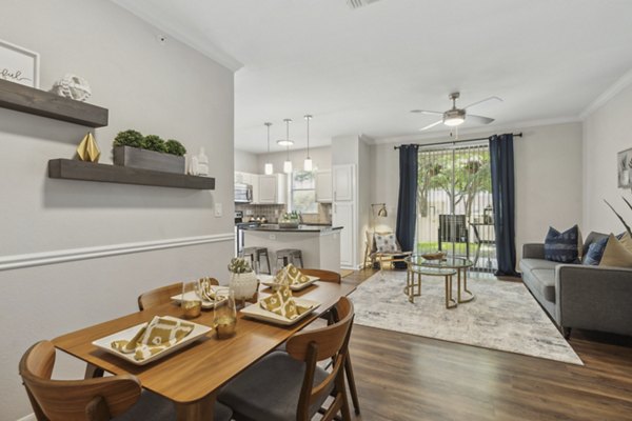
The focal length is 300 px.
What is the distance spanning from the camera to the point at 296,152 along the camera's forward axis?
7.61 m

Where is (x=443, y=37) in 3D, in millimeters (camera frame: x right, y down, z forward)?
(1132, -1533, 2686)

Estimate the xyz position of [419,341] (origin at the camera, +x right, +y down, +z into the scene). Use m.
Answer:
(0.98, 1.24, 2.88)

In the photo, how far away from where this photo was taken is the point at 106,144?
2.08m

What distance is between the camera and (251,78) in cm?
348

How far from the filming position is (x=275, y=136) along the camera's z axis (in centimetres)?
625

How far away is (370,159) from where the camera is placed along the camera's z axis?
6723 mm

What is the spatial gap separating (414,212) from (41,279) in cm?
574

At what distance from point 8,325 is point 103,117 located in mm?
1278

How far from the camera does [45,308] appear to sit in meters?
1.76

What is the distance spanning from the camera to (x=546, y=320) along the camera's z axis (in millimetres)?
3346

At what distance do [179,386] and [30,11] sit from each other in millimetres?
2219

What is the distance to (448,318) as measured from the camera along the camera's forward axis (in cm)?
341

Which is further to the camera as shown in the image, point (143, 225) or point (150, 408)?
point (143, 225)

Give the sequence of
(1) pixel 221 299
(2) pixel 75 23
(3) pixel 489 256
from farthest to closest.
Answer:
(3) pixel 489 256 → (2) pixel 75 23 → (1) pixel 221 299

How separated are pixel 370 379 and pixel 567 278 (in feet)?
6.91

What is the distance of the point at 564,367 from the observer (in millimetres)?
2395

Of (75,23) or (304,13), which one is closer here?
(75,23)

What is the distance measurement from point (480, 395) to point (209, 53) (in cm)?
351

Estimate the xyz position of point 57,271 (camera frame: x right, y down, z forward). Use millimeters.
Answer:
(-1539, 361, 1807)

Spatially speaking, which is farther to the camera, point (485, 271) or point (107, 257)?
point (485, 271)

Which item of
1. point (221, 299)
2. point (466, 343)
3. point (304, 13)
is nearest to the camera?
point (221, 299)

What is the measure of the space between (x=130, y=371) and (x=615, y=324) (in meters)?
3.69
